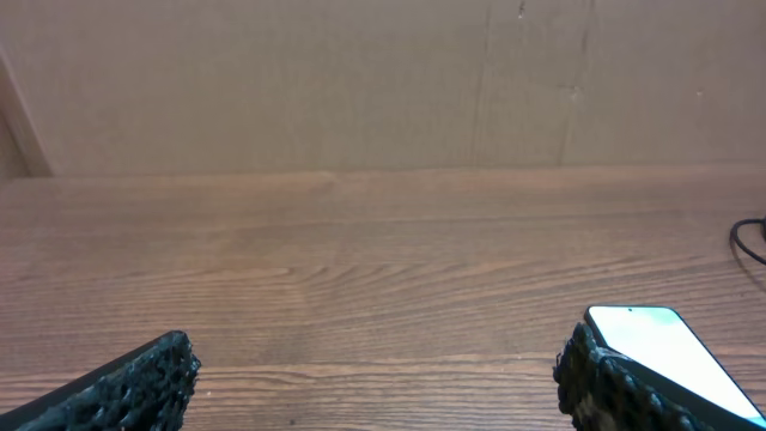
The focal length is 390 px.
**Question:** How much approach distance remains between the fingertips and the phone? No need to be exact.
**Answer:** 166 mm

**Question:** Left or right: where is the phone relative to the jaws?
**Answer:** Right

